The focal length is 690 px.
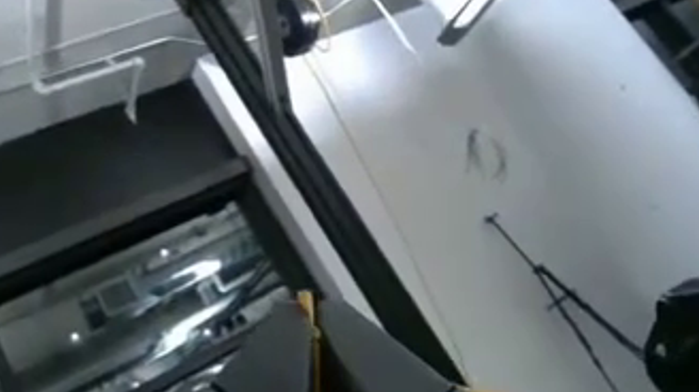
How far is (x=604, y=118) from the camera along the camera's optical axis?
3024 mm

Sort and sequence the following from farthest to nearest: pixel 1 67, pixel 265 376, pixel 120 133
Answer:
pixel 120 133 > pixel 1 67 > pixel 265 376

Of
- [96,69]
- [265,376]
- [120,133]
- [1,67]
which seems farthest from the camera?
[120,133]

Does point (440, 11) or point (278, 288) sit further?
point (278, 288)

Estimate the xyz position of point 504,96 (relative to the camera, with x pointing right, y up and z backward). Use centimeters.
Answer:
(68.5, 45.0, -328.1)

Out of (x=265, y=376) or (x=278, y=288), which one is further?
(x=278, y=288)

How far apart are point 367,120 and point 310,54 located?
45.6 cm

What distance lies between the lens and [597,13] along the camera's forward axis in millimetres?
3094

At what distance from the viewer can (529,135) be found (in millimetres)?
3240

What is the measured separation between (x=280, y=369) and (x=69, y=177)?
355.7cm

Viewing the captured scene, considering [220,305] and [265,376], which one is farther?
[220,305]

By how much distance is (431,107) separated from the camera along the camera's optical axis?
3514 millimetres

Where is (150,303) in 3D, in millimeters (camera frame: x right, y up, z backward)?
(-1022, -551, -3422)

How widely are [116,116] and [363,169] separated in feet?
4.409

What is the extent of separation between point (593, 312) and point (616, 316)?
111 millimetres

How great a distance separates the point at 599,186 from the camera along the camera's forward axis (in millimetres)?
3098

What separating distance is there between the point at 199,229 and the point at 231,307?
454 millimetres

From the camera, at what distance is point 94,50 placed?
10.138 feet

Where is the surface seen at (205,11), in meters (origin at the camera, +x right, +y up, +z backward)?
(-0.174, 0.222, -0.816)

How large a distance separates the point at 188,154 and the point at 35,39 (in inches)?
40.57

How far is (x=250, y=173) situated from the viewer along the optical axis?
362.4 cm

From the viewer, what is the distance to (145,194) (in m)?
3.428

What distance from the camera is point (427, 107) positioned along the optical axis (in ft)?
11.550
